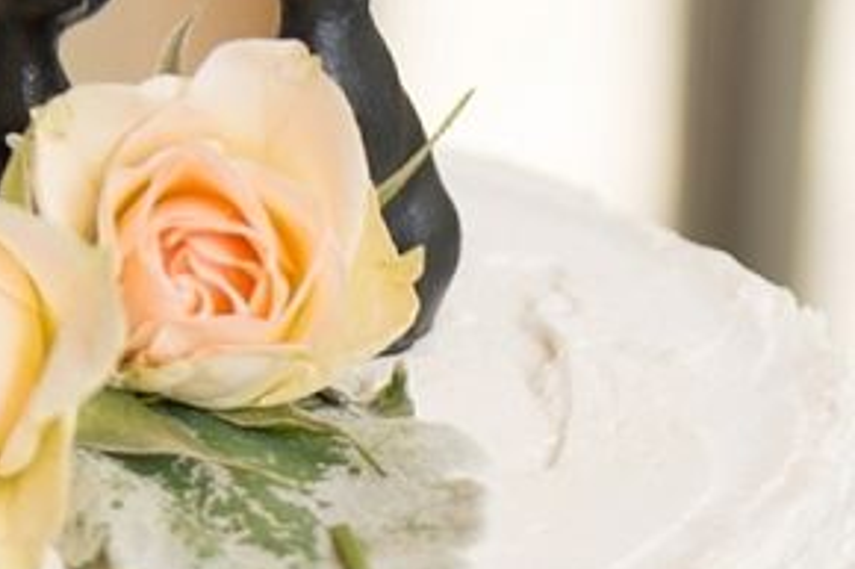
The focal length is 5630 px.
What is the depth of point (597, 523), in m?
0.59
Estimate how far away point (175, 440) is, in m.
0.58
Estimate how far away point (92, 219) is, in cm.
58.9
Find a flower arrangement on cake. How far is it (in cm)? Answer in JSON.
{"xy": [84, 308], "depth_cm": 56.8}
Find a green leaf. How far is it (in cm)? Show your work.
Location: (272, 514)
Endpoints: (75, 490), (473, 535)
Size in the image = √((473 − 75)² + (535 − 490)²) = 401 px
Actual size ≈ 4.1 cm
Depth = focal length × actual size / size in the image = 5630 × 4.1 / 401 = 57.6 cm
